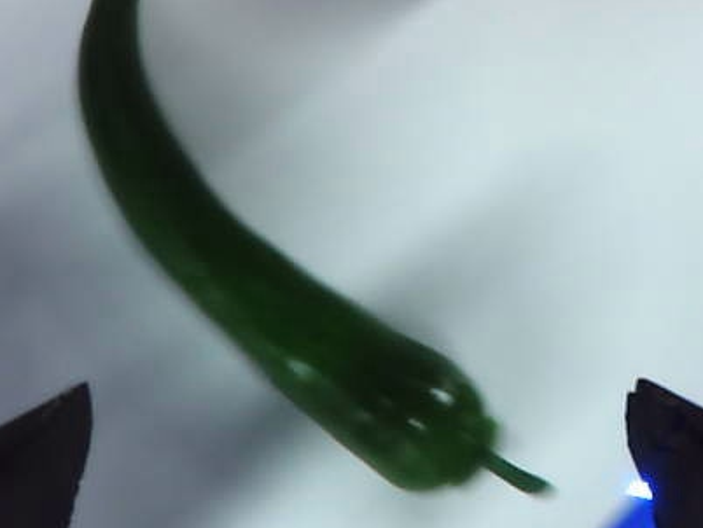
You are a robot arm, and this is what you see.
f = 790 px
In this picture, how far from the camera is the cucumber at pixel (x=264, y=284)? Answer in millimeters.
190 mm
In this picture, how far from the camera is the spot at pixel (x=686, y=140)? Answer in millimeters.
241 mm
In this picture, how far from the camera is the spot at pixel (x=677, y=329)? Answer in millimeters.
234 mm
In this picture, how far from the camera is the spot at pixel (x=266, y=437)? Answer in millimeters.
212 mm
In this picture, how far from the camera is the spot at pixel (x=467, y=34)? Answer in millimeters.
231 mm
